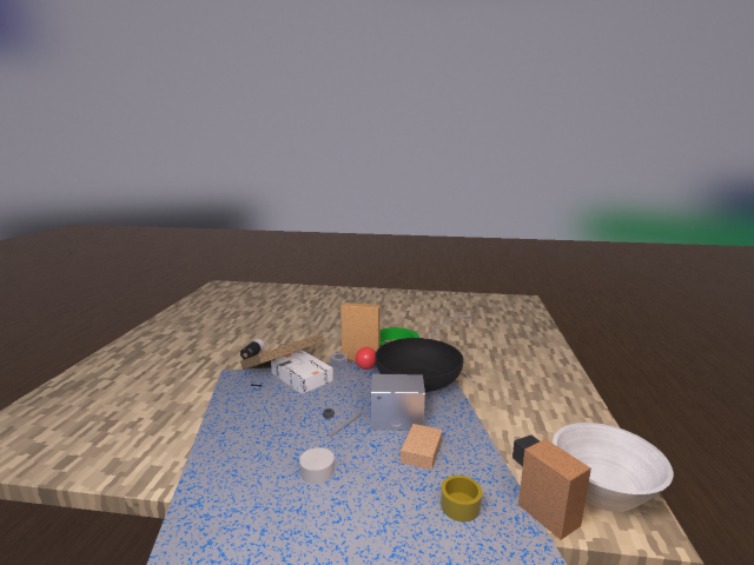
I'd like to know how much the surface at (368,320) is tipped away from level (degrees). 90
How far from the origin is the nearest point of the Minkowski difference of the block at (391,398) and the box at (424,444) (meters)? 0.01
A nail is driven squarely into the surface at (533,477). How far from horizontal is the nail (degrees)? 0
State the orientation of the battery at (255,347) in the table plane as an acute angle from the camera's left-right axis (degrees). 73
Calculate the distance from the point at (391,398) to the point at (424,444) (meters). 0.08
